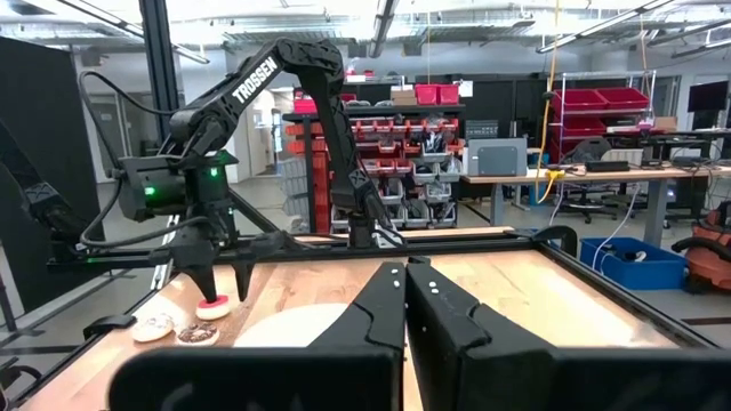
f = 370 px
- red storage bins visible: yep
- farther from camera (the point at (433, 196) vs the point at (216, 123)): the point at (433, 196)
